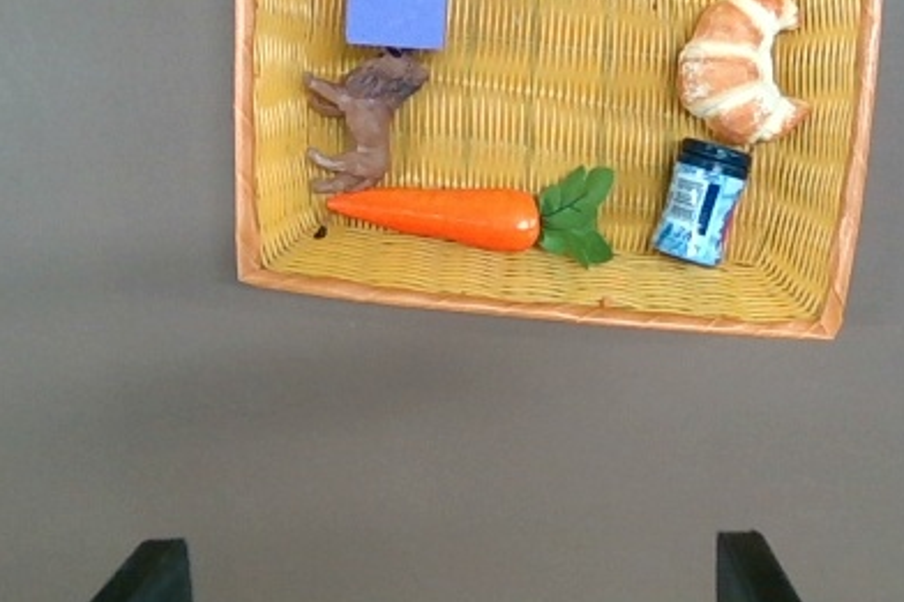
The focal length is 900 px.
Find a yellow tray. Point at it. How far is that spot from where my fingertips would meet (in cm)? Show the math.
Where the fingertips would meet: pixel (458, 547), depth ≈ 16.4 cm
Yellow tray: pixel (270, 81), depth ≈ 56.3 cm
Forward = object depth - fingertip depth = 56.3 - 16.4 = 39.9 cm
Right of the fingertips ≈ -14.4 cm
Down from the fingertips ≈ -14.9 cm
Straight-line distance = √(forward² + right² + down²) = √(39.9² + (-14.4)² + (-14.9)²) = 45.0 cm
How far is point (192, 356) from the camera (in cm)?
62.8
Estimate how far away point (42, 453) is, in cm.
63.5
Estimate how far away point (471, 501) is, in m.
0.65
